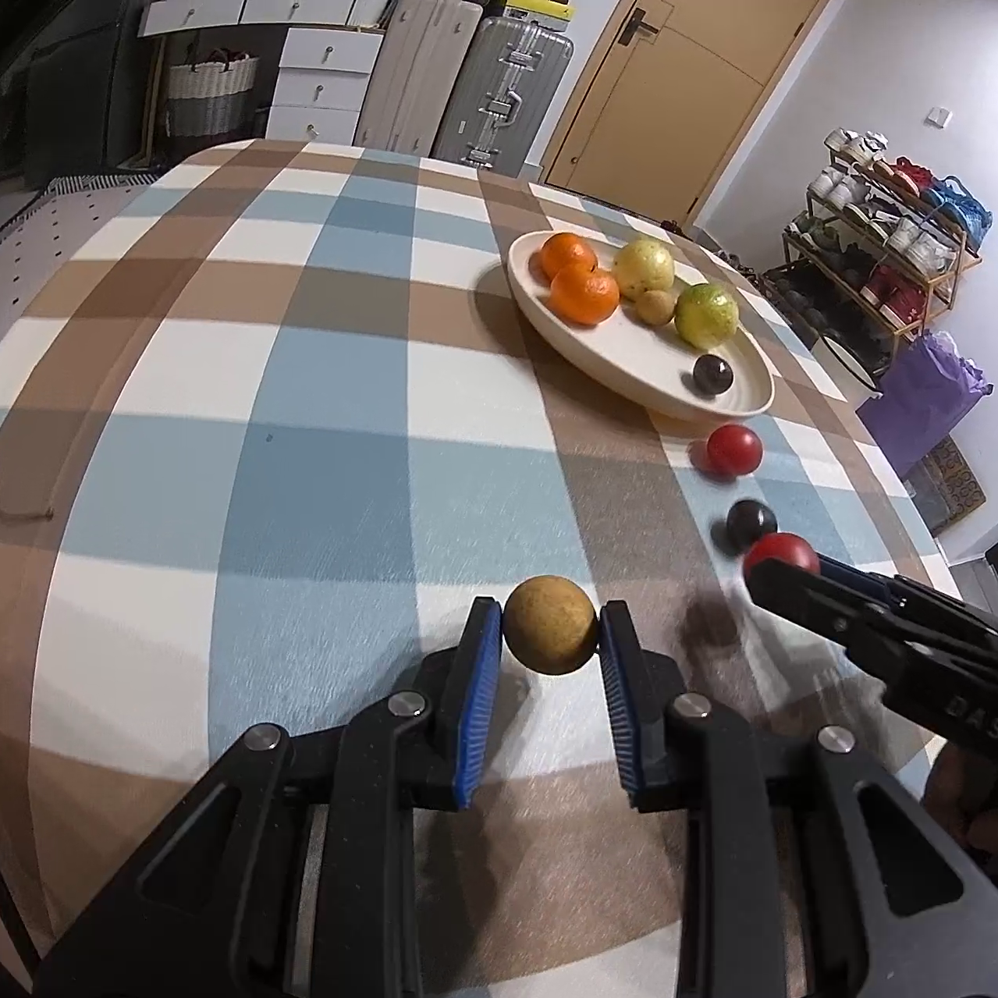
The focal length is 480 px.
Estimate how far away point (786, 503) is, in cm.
29.9
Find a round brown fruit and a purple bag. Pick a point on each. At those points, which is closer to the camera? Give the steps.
Round brown fruit: at (550, 635), depth ≈ 11.8 cm
Purple bag: at (930, 389), depth ≈ 118.0 cm
Depths: 11.8 < 118.0
Answer: round brown fruit
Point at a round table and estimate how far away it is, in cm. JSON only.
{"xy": [252, 482], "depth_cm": 16.2}
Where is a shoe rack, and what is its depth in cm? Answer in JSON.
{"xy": [882, 258], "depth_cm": 139.2}
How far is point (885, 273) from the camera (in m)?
1.353
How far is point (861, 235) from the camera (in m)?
1.443
